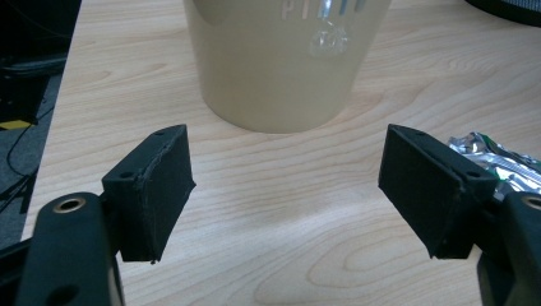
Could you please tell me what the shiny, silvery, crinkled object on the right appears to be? It appears to be a foil packet or wrapper, partly hidden behind the gripper.
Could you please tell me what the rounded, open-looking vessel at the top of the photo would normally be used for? Holding things
The foil packet at <491, 156> is how far from the spot at pixel <166, 223>? Approximately 19.6 cm.
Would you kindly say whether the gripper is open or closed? It is open.
At what distance from the camera does the spot at pixel <129, 250> appear? Approximately 7.5 cm.
